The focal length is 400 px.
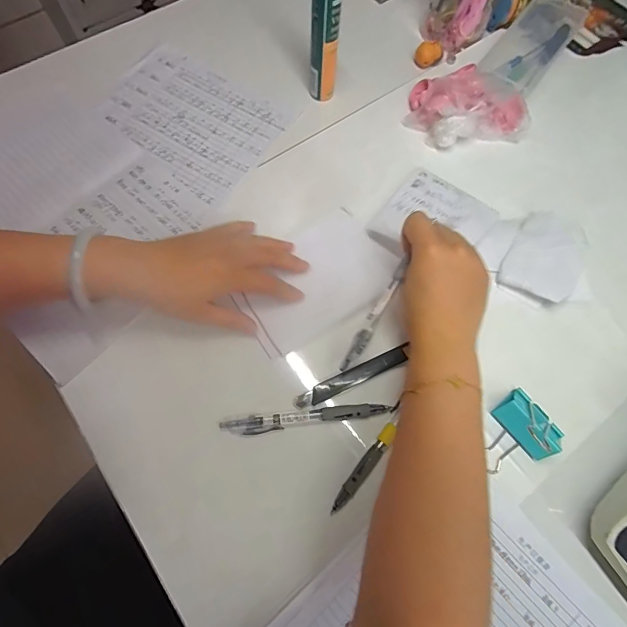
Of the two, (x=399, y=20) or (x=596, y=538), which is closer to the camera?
(x=596, y=538)

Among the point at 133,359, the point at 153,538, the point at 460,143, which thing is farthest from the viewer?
the point at 460,143

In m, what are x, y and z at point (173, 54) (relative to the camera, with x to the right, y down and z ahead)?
(-0.170, -0.313, 0.484)

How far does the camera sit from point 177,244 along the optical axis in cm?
32.9

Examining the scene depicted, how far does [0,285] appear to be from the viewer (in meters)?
0.29

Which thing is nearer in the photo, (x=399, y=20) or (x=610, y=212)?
(x=610, y=212)

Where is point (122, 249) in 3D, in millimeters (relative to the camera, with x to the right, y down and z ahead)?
(-147, -50, 308)

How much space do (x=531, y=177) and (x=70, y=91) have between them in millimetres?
526

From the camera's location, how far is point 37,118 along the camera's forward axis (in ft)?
1.46

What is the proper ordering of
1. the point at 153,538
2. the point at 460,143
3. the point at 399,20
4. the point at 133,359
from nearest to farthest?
the point at 153,538
the point at 133,359
the point at 460,143
the point at 399,20

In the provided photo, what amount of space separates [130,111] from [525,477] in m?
0.54

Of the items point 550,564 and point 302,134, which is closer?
point 550,564

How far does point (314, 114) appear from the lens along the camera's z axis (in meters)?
0.46

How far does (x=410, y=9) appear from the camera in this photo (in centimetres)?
52.8

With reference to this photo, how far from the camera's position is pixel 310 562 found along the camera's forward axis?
11.76 inches

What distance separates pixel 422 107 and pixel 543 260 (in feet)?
0.68

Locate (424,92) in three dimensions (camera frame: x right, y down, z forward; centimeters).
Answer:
(12.2, -24.2, 43.8)

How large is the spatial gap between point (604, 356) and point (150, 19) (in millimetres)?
634

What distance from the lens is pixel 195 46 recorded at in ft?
1.60

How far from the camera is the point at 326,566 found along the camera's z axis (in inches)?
11.57

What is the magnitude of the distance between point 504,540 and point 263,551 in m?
0.18

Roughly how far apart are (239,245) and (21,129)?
30.8 cm

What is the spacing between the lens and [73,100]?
0.45 meters
